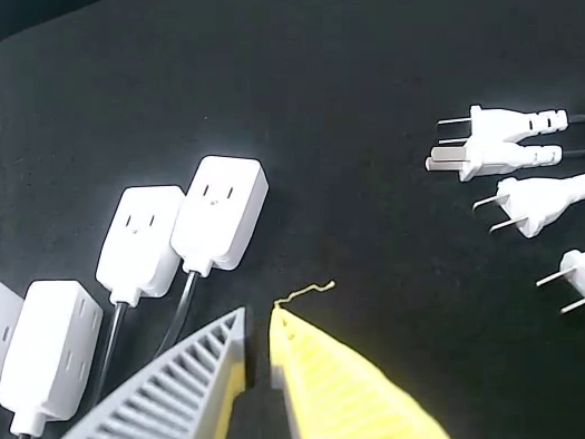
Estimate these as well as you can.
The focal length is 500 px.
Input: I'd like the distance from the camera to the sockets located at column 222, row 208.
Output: Roughly 23.4 cm.
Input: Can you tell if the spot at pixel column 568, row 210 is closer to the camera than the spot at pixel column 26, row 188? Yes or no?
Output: Yes.
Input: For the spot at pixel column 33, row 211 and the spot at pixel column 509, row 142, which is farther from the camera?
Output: The spot at pixel column 33, row 211.
